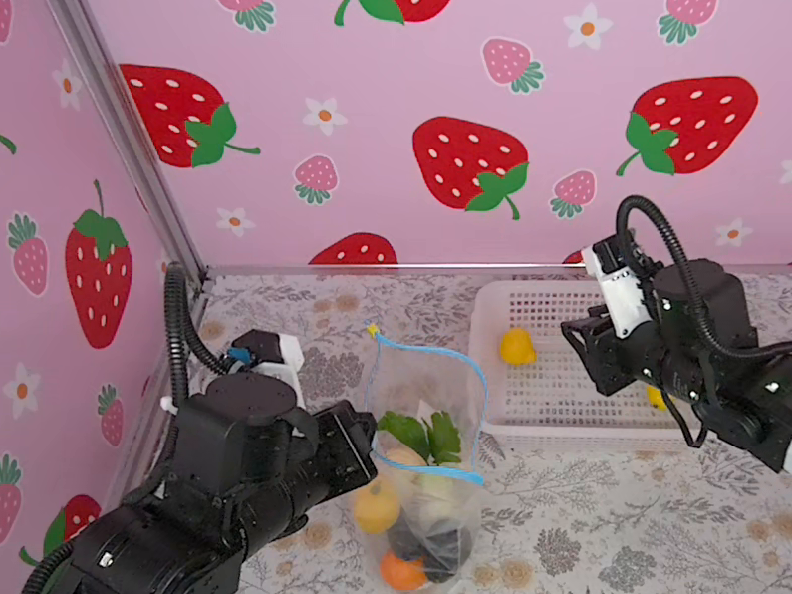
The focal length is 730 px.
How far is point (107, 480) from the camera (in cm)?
103.3
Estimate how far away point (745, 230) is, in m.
1.221
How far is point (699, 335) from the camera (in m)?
0.562
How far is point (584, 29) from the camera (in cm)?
95.8
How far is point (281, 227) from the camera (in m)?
1.210
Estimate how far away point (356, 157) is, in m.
1.113
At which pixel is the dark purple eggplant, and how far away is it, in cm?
(441, 549), 80.5 cm
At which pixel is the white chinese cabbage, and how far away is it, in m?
(427, 501), 0.876 m
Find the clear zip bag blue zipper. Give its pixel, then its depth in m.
(435, 410), 0.850 m
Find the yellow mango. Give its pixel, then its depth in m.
(375, 512), 0.851 m
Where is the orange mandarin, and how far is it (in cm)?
(403, 575), 85.2 cm
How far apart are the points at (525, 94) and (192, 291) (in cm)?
67.0
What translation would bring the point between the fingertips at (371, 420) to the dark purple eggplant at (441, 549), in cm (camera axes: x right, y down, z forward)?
5.3, 15.8, 13.7
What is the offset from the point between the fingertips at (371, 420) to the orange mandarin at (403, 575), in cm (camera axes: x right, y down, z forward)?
0.5, 20.3, 18.5
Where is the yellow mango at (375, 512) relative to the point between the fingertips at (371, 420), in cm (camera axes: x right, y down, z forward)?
-2.9, 12.9, 18.4
